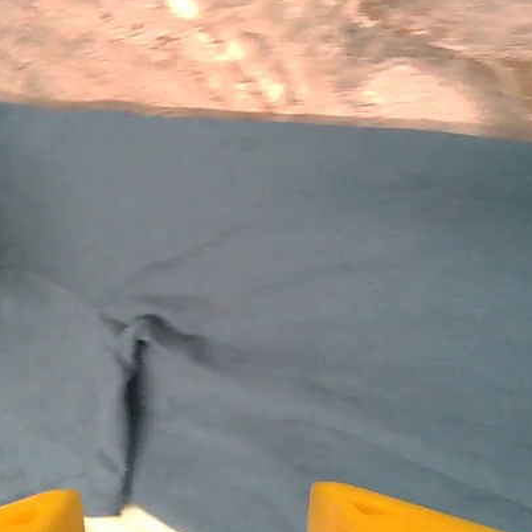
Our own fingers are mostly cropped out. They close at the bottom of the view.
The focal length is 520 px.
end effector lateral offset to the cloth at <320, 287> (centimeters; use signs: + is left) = -5.9
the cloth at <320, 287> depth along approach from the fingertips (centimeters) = 14.8
